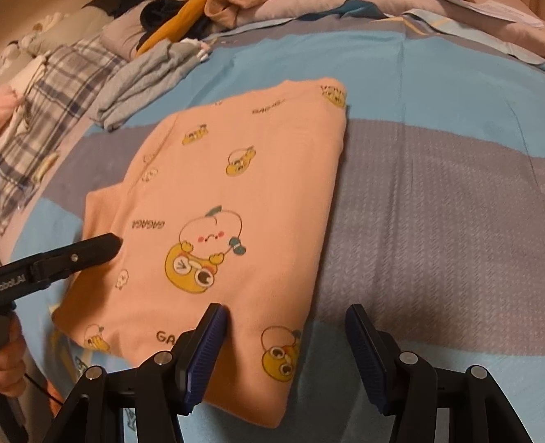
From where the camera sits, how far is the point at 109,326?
12.2 cm

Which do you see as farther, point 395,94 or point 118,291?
point 395,94

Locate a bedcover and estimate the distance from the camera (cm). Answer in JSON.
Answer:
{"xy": [453, 208], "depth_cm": 12.5}

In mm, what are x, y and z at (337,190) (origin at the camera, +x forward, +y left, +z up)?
(157, -41, 20)

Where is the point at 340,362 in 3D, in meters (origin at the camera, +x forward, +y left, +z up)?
(0.104, -0.032, -0.066)

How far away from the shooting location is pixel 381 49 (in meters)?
0.260

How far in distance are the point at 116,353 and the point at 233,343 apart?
83 millimetres

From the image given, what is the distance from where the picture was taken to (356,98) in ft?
0.683

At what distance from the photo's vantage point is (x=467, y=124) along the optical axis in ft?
0.522

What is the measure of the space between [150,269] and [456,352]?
171mm

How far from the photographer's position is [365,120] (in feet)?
0.614

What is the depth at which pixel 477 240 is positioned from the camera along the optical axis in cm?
11.1

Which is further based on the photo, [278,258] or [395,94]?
[395,94]

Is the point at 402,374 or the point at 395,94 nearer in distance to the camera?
the point at 402,374

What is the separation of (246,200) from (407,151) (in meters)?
0.117

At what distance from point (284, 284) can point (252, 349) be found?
3.3cm

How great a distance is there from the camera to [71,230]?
24.3 cm

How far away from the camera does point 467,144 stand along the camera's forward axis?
14.7 cm
